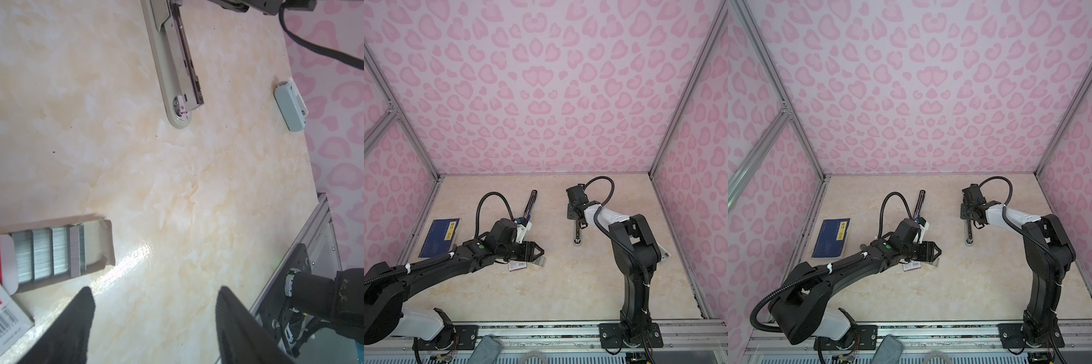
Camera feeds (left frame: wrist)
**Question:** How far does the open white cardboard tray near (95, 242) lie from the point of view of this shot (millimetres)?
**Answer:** approx. 173 millimetres

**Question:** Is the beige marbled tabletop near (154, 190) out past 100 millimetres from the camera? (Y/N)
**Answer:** Y

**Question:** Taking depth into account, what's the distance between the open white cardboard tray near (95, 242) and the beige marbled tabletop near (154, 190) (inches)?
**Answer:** approx. 3.1 inches

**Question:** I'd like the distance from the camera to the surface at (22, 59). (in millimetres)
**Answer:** approx. 143 millimetres

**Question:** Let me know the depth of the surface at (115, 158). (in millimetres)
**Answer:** approx. 192 millimetres

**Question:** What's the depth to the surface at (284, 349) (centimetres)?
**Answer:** approx. 36.1 centimetres

